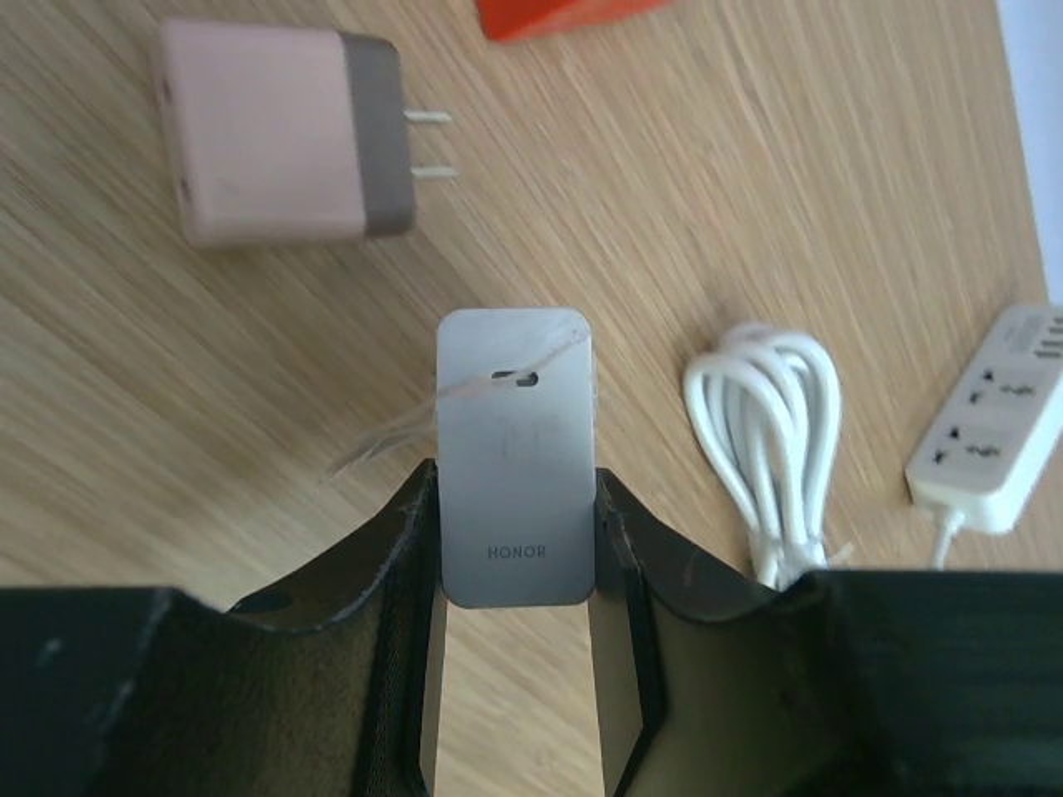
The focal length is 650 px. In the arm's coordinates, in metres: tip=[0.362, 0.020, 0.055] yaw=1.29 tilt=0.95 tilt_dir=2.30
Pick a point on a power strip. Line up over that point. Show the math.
Power strip: at (997, 415)
Spot straight below the gripper: (428, 452)
Gap right in the picture ≈ 0.333 m
Gap up in the picture ≈ -0.014 m (as if seen from straight overhead; perspective puts the point's pixel above the landing spot)
Picture right, in the arm's axes = (cos(yaw), sin(yaw)) = (cos(1.29), sin(1.29)) = (0.277, 0.961)
Picture up, in the arm's axes = (-sin(yaw), cos(yaw)) = (-0.961, 0.277)
Move = gap right × picture right + gap up × picture up = 0.333 × (0.277, 0.961) + (-0.014) × (-0.961, 0.277) = (0.106, 0.316) m
Goal = tip + move = (0.362, 0.020) + (0.106, 0.316) = (0.468, 0.336) m
Distance to move = √(0.106² + 0.316²) = 0.333 m
Lined up before moving (within 0.02 m)? 0.333 ≥ 0.02, so no
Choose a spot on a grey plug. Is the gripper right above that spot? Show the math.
Grey plug: at (515, 455)
Spot straight below the gripper: (428, 452)
Gap right in the picture ≈ -0.016 m (as if seen from straight overhead; perspective puts the point's pixel right of the landing spot)
Gap up in the picture ≈ 0.011 m
Picture right, in the arm's axes = (cos(yaw), sin(yaw)) = (cos(1.29), sin(1.29)) = (0.277, 0.961)
Picture up, in the arm's axes = (-sin(yaw), cos(yaw)) = (-0.961, 0.277)
Move = gap right × picture right + gap up × picture up = -0.016 × (0.277, 0.961) + 0.011 × (-0.961, 0.277) = (-0.015, -0.012) m
Goal = tip + move = (0.362, 0.020) + (-0.015, -0.012) = (0.347, 0.008) m
Distance to move = √((-0.015)² + (-0.012)²) = 0.019 m
Lined up (within 0.02 m)? 0.019 < 0.02, so yes
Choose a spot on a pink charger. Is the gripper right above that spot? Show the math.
Pink charger: at (274, 133)
Spot straight below the gripper: (428, 452)
Gap right in the picture ≈ -0.047 m
Gap up in the picture ≈ 0.072 m
Picture right, in the arm's axes = (cos(yaw), sin(yaw)) = (cos(1.29), sin(1.29)) = (0.277, 0.961)
Picture up, in the arm's axes = (-sin(yaw), cos(yaw)) = (-0.961, 0.277)
Move = gap right × picture right + gap up × picture up = -0.047 × (0.277, 0.961) + 0.072 × (-0.961, 0.277) = (-0.082, -0.025) m
Goal = tip + move = (0.362, 0.020) + (-0.082, -0.025) = (0.280, -0.005) m
Distance to move = √((-0.082)² + (-0.025)²) = 0.086 m
Lined up (within 0.02 m)? 0.086 ≥ 0.02, so no
